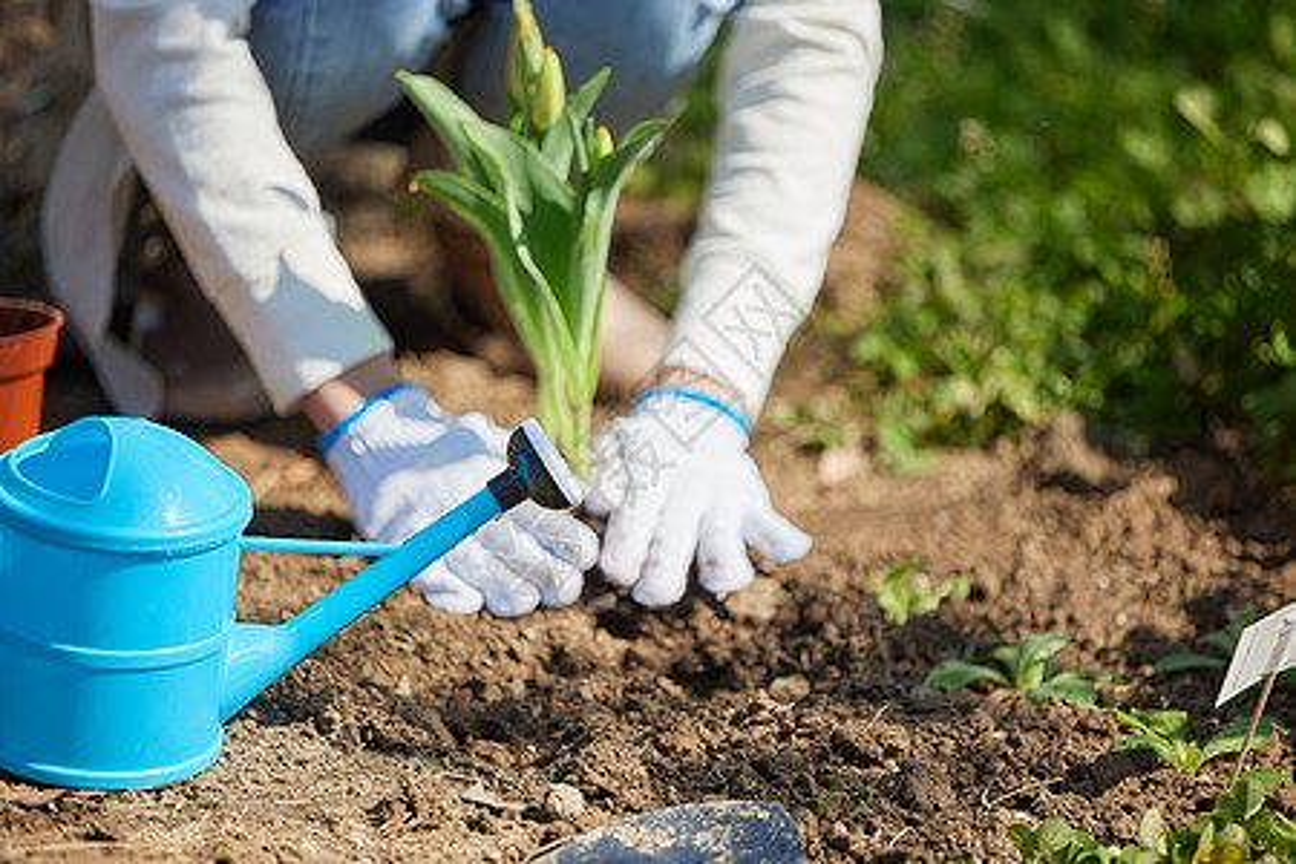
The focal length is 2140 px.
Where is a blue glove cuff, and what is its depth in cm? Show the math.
Pixel: (695, 398)
Opposite edges: (646, 393), (750, 424)
Apparent span = sqrt((750 - 646)**2 + (424 - 393)**2) = 109 px
Real span ~ 7.2 cm
Distance from the camera = focal length * real span / apparent span = 2140 * 7.2 / 109 = 141.4 cm
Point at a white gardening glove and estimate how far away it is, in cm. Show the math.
Pixel: (442, 476)
Opposite edges: (349, 419), (571, 600)
Apparent span = sqrt((571 - 349)**2 + (600 - 419)**2) = 286 px
Real span ~ 17.9 cm
Distance from the camera = focal length * real span / apparent span = 2140 * 17.9 / 286 = 133.9 cm
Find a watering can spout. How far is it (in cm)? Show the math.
Pixel: (393, 568)
Opposite edges: (223, 689), (560, 456)
Apparent span = sqrt((560 - 223)**2 + (689 - 456)**2) = 410 px
Real span ~ 21.6 cm
Distance from the camera = focal length * real span / apparent span = 2140 * 21.6 / 410 = 112.7 cm
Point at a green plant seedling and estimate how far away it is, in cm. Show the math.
Pixel: (1023, 672)
Opposite edges: (934, 669), (1104, 675)
Apparent span = sqrt((1104 - 934)**2 + (675 - 669)**2) = 170 px
Real span ~ 10.2 cm
Distance from the camera = focal length * real span / apparent span = 2140 * 10.2 / 170 = 128.4 cm
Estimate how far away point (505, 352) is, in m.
1.784
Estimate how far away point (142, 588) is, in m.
1.065
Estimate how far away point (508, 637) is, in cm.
131.5
